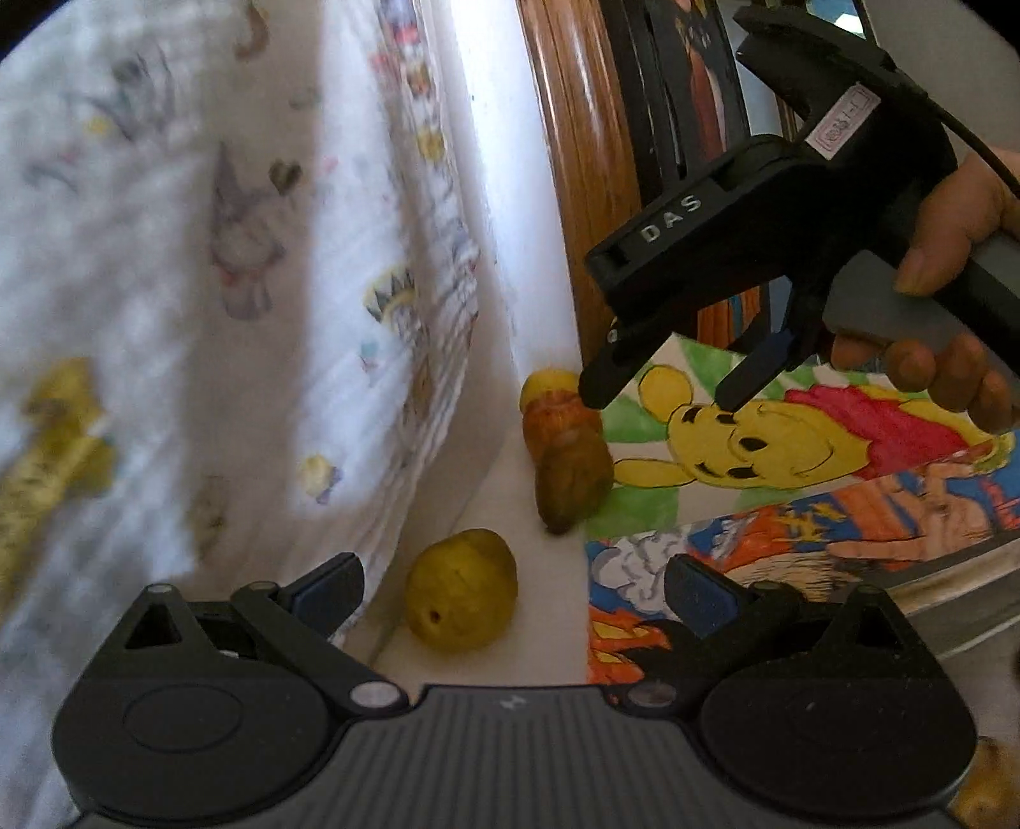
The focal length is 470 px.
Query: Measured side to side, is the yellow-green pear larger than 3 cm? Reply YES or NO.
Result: YES
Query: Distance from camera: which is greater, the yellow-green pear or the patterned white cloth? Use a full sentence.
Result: Given the yellow-green pear and the patterned white cloth, the farther one from the lens is the yellow-green pear.
